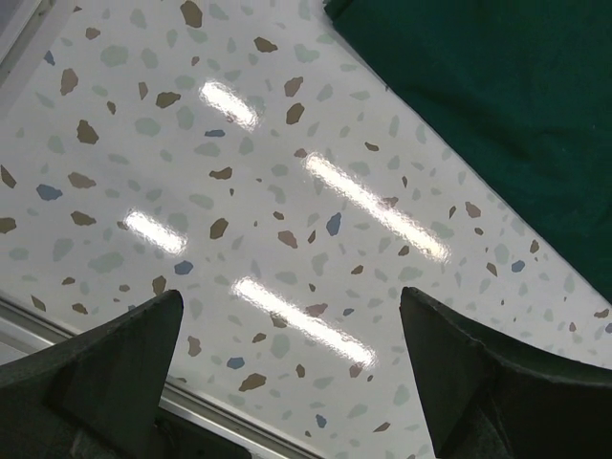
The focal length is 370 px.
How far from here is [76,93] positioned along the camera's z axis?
29.1 centimetres

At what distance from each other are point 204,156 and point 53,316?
18.4cm

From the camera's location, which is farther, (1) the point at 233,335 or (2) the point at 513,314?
(2) the point at 513,314

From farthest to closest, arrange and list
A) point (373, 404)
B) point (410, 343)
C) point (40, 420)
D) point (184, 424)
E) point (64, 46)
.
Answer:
point (373, 404) > point (184, 424) > point (64, 46) > point (410, 343) > point (40, 420)

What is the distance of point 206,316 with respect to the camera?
33.1cm

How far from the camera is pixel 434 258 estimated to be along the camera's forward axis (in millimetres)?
362

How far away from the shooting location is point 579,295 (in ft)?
1.301

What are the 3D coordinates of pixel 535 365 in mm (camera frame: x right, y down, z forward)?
(44, 26, 73)

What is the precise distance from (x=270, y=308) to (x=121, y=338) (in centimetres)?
24.5

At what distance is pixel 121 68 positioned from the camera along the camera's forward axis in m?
0.295

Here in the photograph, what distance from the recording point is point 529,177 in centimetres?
36.2

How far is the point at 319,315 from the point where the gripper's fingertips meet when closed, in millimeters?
208

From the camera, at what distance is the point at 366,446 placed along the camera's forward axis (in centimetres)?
37.6

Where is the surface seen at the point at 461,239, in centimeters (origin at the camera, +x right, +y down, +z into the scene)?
(14.6, 0.7, 36.4)

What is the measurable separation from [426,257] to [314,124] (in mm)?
164

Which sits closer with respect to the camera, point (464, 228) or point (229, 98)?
point (229, 98)

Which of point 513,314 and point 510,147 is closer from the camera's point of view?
point 510,147

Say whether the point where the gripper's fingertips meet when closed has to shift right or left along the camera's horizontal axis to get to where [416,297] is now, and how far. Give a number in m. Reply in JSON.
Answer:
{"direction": "right", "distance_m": 0.044}

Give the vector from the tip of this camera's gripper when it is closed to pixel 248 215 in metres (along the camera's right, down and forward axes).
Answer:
(-0.048, -0.039, 0.178)

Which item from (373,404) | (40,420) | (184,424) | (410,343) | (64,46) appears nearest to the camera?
(40,420)

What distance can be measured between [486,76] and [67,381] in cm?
37.7

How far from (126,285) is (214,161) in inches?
5.11

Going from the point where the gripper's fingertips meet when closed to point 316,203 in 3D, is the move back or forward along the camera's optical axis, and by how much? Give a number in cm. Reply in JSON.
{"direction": "forward", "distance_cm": 18.7}

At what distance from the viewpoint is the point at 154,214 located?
31.3cm

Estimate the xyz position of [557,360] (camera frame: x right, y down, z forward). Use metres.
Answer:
(0.051, 0.027, 0.077)

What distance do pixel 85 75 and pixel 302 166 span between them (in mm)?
187

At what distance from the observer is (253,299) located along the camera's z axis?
0.336 metres
